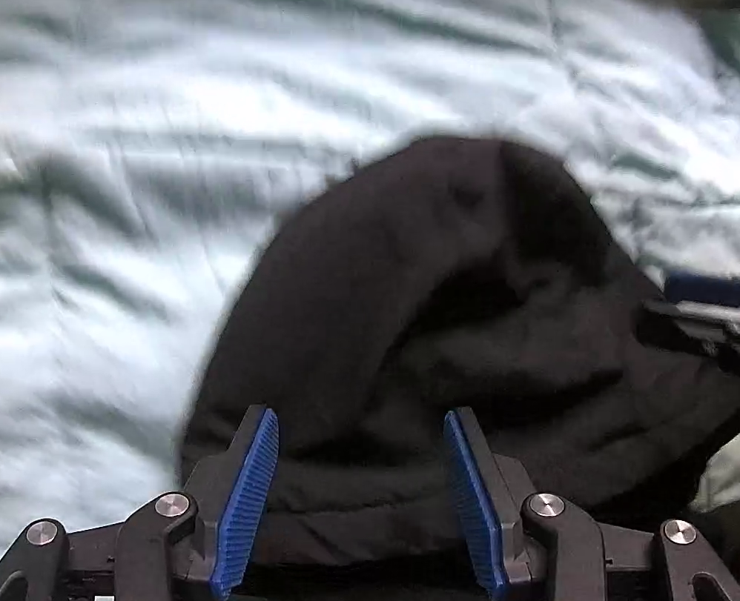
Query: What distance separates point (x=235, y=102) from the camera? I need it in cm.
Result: About 19.3 cm.
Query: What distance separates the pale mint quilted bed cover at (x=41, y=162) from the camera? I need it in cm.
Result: About 14.7 cm.
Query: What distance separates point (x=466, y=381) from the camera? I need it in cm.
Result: About 18.1 cm.
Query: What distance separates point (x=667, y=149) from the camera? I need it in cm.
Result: About 32.8 cm.
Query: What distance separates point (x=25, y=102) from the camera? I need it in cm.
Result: About 14.7 cm.
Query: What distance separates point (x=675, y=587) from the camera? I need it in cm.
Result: About 5.1 cm.
